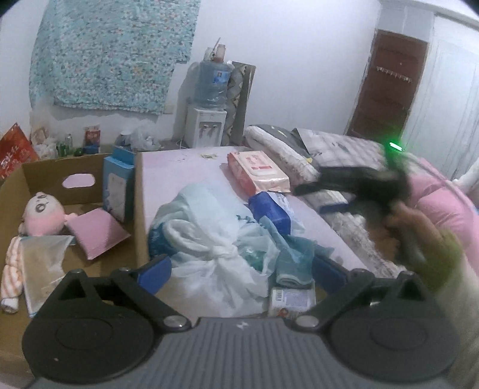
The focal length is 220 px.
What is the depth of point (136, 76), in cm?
140.9
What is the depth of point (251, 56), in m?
1.69
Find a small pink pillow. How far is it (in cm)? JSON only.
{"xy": [97, 233], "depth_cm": 32.0}
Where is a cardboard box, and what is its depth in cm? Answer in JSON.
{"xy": [139, 191], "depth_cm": 30.4}
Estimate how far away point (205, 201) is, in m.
0.32
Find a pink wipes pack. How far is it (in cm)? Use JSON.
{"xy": [257, 174], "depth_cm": 56.5}
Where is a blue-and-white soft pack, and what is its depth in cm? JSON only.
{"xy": [271, 211], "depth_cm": 44.0}
